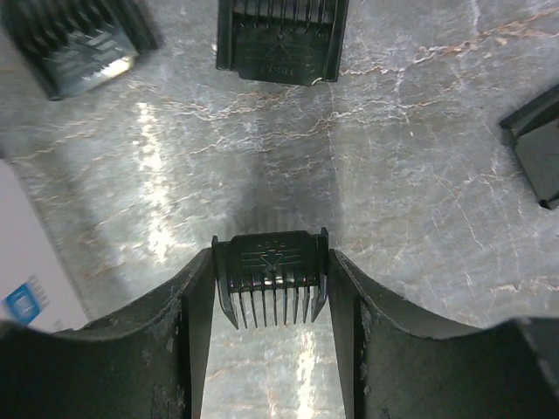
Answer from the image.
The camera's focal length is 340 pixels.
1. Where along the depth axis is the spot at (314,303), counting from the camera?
154 millimeters
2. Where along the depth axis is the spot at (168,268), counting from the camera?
175 millimeters
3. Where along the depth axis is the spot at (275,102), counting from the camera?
148 millimeters
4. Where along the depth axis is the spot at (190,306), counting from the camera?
93 millimeters
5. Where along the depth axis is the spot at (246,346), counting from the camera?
193 millimeters
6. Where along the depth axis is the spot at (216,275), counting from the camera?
130 millimeters
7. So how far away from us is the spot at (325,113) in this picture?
151 millimeters
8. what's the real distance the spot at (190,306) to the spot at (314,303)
74 millimeters
